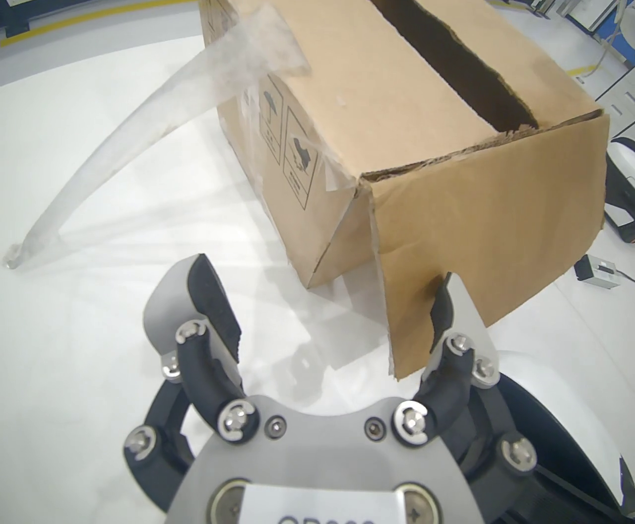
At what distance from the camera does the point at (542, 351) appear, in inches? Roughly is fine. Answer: Approximately 10 in.
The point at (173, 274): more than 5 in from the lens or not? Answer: no
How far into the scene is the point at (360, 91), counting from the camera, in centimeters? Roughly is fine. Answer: Around 12 cm.
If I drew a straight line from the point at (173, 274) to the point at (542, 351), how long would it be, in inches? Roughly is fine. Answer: Roughly 15 in in a straight line.
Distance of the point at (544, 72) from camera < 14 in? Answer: yes
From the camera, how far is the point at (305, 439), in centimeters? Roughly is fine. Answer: Approximately 6 cm.
